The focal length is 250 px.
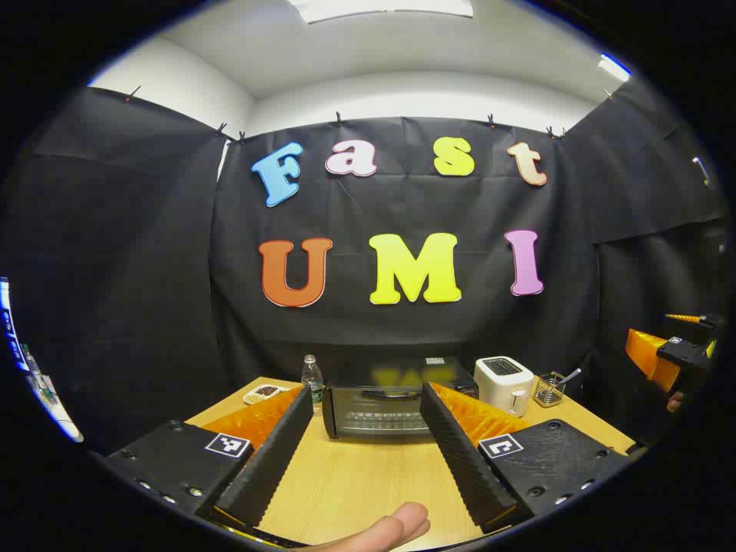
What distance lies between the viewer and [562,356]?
0.71m

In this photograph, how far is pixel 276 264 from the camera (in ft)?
2.90

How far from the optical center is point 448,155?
0.89 m

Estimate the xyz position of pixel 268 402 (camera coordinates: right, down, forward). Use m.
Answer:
(-0.055, 0.077, 0.109)

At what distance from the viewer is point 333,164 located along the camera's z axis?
2.992ft

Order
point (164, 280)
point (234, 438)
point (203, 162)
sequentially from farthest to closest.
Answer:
point (203, 162), point (164, 280), point (234, 438)

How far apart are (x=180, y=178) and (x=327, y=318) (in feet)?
2.98

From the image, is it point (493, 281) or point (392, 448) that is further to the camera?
point (493, 281)

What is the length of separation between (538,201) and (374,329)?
0.88 meters

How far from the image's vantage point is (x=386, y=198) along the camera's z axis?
885mm

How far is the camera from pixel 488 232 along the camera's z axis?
2.708 feet

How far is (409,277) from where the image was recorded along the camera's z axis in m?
0.83

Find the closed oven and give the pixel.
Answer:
(396, 400)

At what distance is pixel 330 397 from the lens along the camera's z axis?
0.42 metres

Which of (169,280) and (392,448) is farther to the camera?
(169,280)

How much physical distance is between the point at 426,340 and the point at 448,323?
3.89 inches

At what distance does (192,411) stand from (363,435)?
0.77m

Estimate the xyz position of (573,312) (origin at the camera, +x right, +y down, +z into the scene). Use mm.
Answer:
(819, 158, 710)
